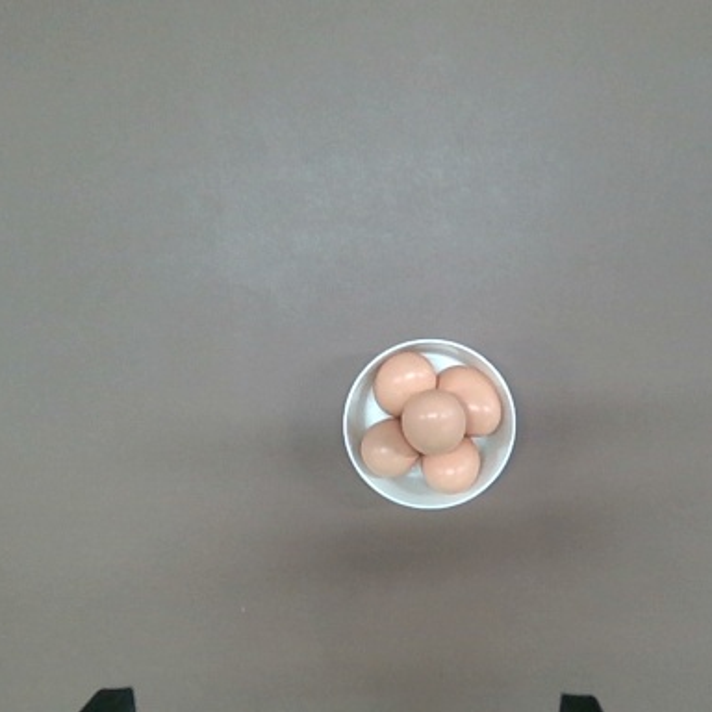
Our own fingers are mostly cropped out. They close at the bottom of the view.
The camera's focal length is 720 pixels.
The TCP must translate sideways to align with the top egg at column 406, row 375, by 1.8 centimeters right.
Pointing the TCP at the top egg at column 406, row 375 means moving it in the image up.
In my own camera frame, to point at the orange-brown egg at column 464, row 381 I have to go up.
